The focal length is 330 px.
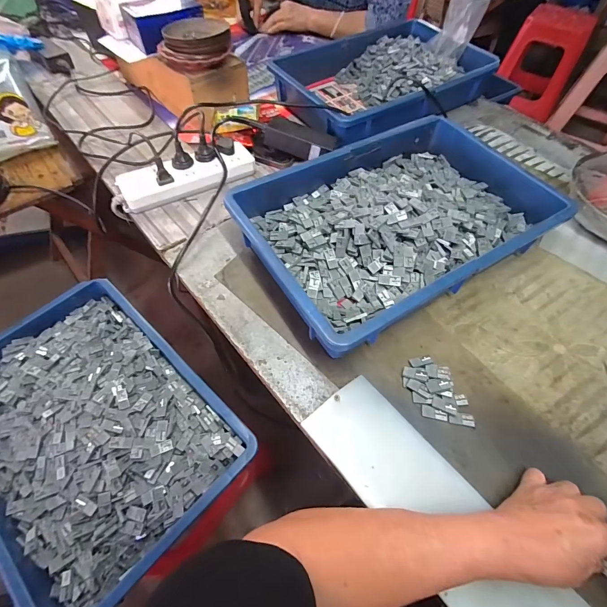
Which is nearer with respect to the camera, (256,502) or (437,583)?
(437,583)

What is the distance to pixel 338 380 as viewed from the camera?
0.408 m

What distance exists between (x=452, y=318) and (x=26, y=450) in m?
0.629

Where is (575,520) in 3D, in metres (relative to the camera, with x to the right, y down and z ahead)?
(0.228, 0.182, 0.279)

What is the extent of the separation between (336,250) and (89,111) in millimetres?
702

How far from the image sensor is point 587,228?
1.723 feet

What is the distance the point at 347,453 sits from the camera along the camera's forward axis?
35.9 cm

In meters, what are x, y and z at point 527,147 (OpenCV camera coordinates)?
(0.466, -0.325, 0.692)

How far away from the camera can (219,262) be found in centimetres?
51.7

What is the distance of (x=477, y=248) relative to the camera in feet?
1.564

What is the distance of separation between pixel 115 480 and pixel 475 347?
0.508 meters

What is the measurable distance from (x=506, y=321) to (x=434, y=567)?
12.69 inches

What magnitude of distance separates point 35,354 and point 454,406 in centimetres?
65.6

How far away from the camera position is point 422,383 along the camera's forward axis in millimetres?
401

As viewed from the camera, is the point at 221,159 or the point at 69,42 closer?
the point at 221,159

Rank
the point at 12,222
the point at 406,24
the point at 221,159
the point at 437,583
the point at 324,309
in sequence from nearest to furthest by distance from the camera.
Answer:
1. the point at 437,583
2. the point at 324,309
3. the point at 221,159
4. the point at 406,24
5. the point at 12,222

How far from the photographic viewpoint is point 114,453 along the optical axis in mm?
460

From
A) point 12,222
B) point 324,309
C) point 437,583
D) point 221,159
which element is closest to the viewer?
point 437,583

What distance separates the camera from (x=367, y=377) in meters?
0.412

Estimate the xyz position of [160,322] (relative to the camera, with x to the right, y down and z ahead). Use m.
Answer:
(-0.516, 0.069, 1.201)

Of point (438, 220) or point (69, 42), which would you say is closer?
point (438, 220)

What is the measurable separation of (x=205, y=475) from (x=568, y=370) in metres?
0.495

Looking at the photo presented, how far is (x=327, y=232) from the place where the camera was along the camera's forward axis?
47.2cm
